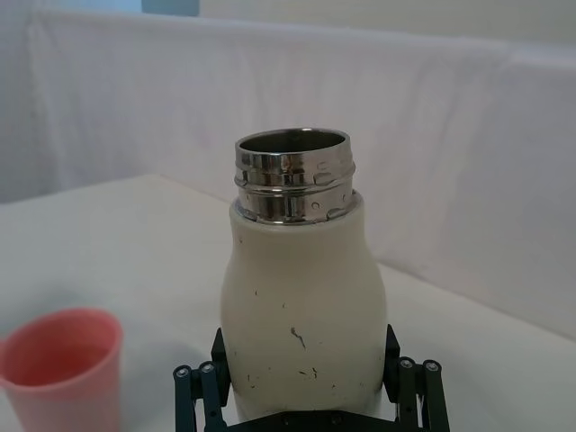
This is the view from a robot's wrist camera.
(1) Can you see the thermos?
Solution: yes
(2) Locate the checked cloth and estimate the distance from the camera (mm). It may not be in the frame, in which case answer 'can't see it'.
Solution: can't see it
